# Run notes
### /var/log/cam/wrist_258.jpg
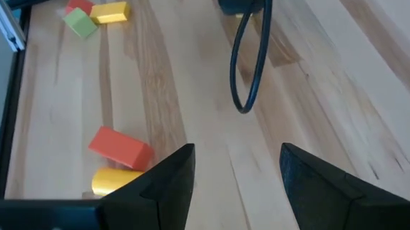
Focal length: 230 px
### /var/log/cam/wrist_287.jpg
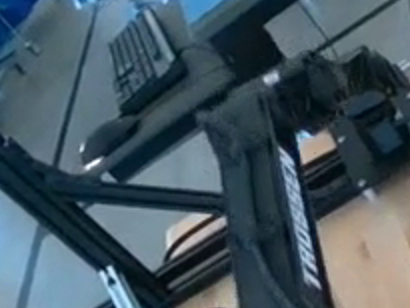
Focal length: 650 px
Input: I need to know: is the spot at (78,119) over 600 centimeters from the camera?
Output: no
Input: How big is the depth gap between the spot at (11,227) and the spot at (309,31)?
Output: 64.8 centimeters
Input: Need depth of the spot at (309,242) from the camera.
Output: 35.1 centimeters
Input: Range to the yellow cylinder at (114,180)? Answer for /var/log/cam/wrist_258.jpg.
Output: 24.6 centimeters
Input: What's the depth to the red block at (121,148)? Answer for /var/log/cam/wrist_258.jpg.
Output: 25.7 centimeters
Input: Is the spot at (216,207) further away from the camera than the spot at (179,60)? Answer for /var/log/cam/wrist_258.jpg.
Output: no
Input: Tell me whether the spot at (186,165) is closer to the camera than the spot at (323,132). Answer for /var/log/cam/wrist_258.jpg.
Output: yes
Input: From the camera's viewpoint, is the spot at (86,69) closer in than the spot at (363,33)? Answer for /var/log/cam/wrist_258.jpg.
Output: no
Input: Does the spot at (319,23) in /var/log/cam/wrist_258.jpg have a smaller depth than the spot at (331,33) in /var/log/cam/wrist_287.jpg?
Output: yes
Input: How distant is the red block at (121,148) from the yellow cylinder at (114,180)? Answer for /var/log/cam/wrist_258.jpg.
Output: 3.5 centimeters
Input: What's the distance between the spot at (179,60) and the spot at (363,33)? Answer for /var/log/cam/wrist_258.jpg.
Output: 25.4 centimeters
